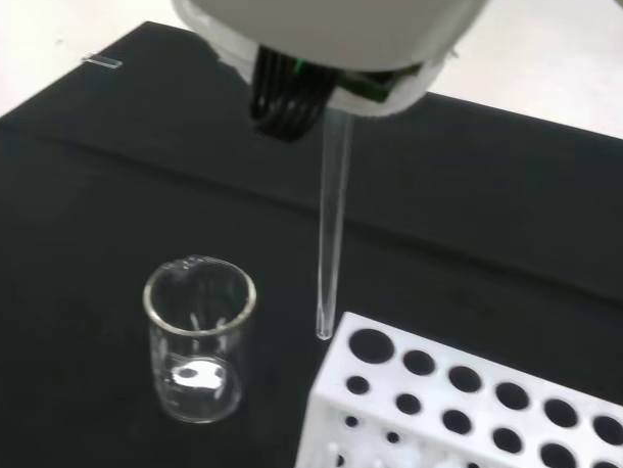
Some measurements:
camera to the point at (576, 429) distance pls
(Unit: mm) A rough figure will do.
371 mm.
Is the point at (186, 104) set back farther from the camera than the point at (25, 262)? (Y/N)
Y.
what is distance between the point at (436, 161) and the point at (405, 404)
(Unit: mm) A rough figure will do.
415 mm.
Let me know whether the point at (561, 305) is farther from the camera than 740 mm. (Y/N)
N.
